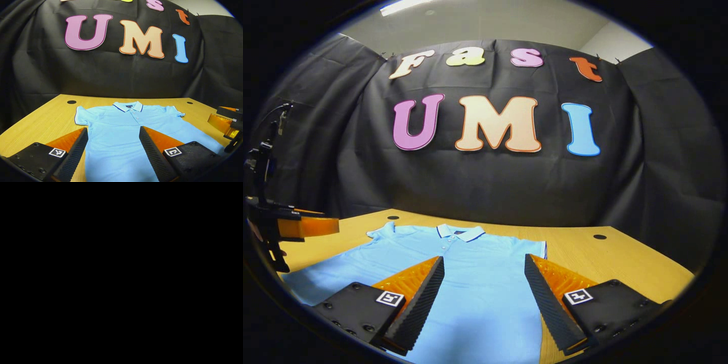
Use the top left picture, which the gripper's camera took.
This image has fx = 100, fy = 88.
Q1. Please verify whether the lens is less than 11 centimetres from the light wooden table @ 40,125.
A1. no

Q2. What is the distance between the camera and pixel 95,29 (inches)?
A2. 19.3 inches

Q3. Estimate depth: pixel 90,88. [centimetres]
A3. 60.4 centimetres

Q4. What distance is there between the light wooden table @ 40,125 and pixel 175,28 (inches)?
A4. 42.4 inches

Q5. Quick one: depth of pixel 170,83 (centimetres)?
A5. 68.2 centimetres

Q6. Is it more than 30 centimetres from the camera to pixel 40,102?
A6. yes

